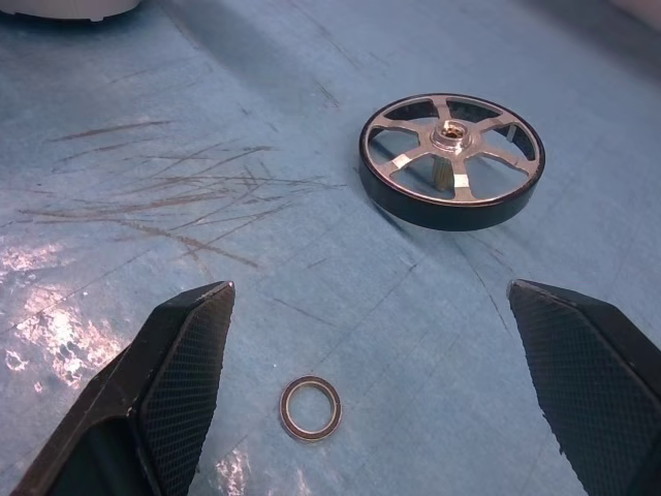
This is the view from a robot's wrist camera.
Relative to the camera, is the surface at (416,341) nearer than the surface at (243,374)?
no
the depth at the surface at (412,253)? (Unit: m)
The depth is 0.184 meters.
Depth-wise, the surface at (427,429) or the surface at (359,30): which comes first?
The surface at (427,429), I think.
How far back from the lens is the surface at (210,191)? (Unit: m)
Roughly 0.175 meters.
